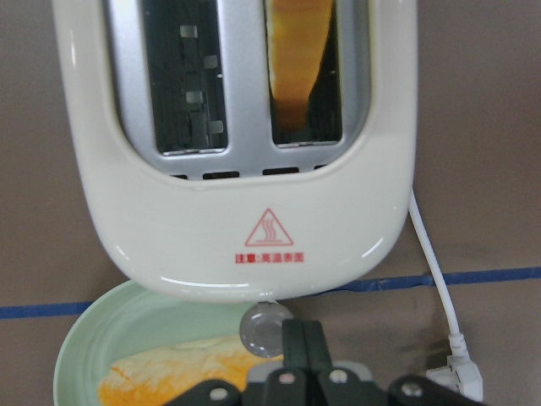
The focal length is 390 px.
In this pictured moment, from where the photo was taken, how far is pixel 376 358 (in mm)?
320

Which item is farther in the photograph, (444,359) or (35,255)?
(444,359)

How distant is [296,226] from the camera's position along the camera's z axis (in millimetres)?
142

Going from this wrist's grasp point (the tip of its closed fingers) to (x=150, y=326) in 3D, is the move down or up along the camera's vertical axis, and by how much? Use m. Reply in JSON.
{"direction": "down", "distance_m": 0.037}

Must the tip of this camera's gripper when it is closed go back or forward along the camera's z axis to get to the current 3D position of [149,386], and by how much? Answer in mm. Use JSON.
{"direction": "forward", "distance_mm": 109}

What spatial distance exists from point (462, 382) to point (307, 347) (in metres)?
0.232

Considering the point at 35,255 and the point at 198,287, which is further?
the point at 35,255

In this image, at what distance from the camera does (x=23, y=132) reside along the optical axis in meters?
0.284

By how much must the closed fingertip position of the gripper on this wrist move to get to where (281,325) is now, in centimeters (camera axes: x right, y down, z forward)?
(-0.8, -0.7, 0.7)

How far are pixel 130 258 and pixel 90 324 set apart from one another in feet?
0.591

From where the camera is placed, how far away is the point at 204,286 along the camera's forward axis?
14.5cm

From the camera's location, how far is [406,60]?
0.138 m

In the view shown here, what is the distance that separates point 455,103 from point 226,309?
0.770 ft

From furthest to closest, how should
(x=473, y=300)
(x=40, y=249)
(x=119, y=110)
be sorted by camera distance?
1. (x=473, y=300)
2. (x=40, y=249)
3. (x=119, y=110)

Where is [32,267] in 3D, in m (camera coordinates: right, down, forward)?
(-0.186, 0.051, 0.297)

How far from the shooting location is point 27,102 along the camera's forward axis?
0.923ft

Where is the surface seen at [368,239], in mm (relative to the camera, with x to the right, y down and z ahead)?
(35, 15, 146)

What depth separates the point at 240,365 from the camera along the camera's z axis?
27.3 centimetres

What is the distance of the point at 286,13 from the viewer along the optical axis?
0.309 feet

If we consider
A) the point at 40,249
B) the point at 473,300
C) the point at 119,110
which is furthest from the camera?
the point at 473,300

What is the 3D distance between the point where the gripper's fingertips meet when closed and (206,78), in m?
0.117

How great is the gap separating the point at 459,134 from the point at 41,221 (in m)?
0.323

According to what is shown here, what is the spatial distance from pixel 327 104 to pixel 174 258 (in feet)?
0.271

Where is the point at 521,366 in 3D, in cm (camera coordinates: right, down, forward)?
(20.8, 14.0, 32.8)

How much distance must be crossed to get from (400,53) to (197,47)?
80mm

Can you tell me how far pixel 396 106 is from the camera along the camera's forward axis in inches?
5.47

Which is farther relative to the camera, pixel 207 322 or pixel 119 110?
pixel 207 322
